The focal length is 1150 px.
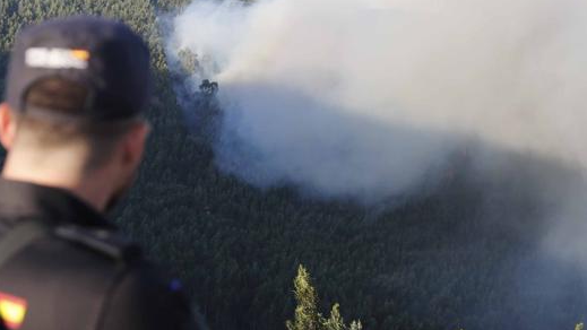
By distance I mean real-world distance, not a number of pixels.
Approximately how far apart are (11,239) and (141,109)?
0.41 meters

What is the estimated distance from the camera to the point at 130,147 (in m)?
2.69

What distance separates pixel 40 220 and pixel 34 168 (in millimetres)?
133

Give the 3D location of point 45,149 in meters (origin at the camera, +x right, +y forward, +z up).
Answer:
(-0.54, 2.61, 0.03)

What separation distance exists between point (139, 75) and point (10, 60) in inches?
14.0

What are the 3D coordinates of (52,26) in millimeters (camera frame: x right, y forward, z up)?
(-542, 2705, 315)

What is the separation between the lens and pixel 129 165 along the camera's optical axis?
273cm

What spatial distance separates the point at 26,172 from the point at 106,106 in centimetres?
23

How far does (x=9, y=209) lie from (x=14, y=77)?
1.04 feet

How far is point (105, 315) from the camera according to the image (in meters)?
2.34

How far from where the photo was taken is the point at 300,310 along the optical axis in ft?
145

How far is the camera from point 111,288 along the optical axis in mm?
2352

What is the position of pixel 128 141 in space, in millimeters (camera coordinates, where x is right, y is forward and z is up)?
(-370, 2670, 52)

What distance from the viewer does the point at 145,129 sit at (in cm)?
274

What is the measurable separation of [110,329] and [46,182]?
417 millimetres

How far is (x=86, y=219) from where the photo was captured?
2.57 meters

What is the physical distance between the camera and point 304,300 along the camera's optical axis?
1735 inches

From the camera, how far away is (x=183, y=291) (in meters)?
2.43
